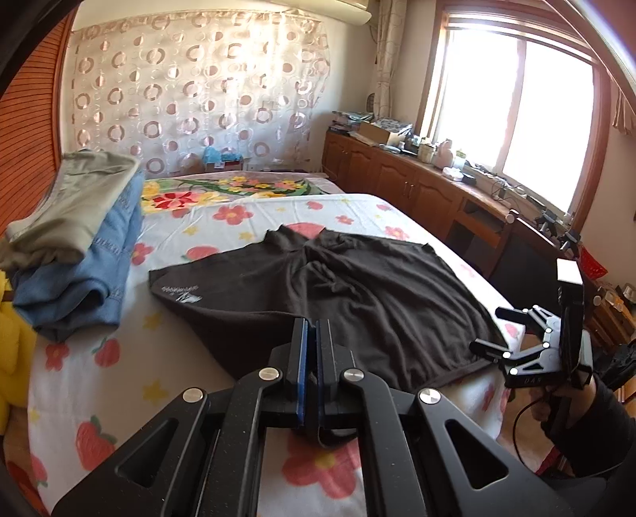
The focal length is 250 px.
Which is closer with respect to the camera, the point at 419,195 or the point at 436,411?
the point at 436,411

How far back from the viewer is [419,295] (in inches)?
10.90

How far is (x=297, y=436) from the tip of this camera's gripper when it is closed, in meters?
0.09

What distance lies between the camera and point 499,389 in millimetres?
189

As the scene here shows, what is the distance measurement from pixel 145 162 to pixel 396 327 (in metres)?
2.01

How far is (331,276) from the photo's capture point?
0.27 meters

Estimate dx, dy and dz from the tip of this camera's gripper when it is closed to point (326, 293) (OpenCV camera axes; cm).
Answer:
(1.5, -0.8, 13.1)

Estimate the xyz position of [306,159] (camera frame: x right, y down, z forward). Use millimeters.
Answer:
(-54, -964, 2036)

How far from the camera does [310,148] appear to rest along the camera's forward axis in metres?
1.99

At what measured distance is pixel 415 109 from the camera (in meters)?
1.54

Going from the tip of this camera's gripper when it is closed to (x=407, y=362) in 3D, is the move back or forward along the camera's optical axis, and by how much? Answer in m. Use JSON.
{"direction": "forward", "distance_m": 0.076}

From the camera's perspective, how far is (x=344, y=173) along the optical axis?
6.263 feet

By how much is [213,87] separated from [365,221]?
1753 millimetres

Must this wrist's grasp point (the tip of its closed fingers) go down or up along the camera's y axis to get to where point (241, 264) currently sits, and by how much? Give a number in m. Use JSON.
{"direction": "up", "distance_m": 0.039}

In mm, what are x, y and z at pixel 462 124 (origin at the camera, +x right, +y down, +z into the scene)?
(1103, -1059, 1336)

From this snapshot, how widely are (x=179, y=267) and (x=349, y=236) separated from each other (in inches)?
9.42

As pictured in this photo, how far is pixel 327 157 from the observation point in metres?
2.04

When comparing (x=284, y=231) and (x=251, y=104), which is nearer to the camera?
(x=284, y=231)

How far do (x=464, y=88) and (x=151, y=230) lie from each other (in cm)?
205.7

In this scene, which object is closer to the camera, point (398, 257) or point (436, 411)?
point (436, 411)

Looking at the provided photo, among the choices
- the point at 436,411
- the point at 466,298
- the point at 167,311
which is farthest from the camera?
the point at 466,298

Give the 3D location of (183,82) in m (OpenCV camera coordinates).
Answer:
(-0.929, -1.338, 1.208)

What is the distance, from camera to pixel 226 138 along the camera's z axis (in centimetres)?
165.7

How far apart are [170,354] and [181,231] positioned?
0.20 m

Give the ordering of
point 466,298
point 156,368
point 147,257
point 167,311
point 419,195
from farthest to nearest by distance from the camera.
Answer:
point 419,195
point 466,298
point 147,257
point 167,311
point 156,368

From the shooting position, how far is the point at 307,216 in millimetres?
412

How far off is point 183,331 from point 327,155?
7.002 ft
